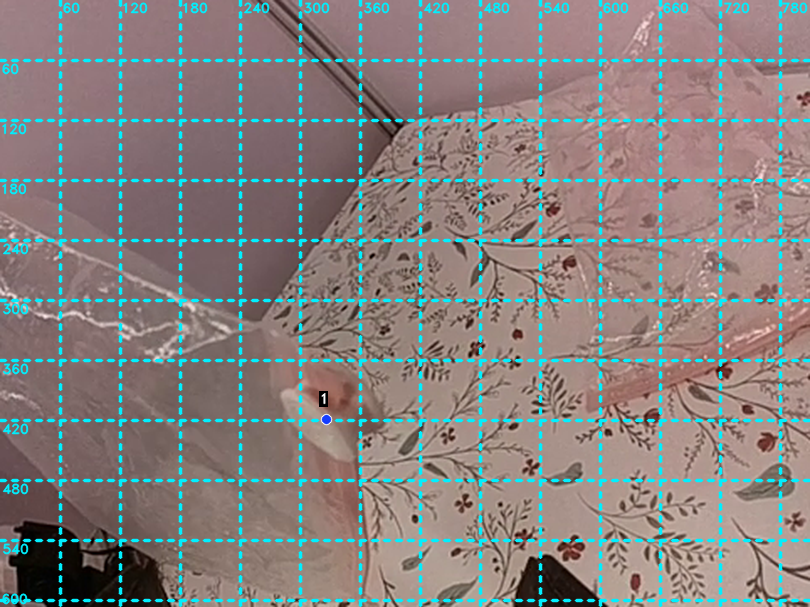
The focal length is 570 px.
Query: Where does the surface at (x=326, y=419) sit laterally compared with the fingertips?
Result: 0.2 cm left
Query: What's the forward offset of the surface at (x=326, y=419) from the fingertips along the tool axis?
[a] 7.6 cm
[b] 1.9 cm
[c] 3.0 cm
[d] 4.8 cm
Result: d
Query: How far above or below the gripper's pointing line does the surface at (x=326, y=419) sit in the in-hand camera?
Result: 0.3 cm up
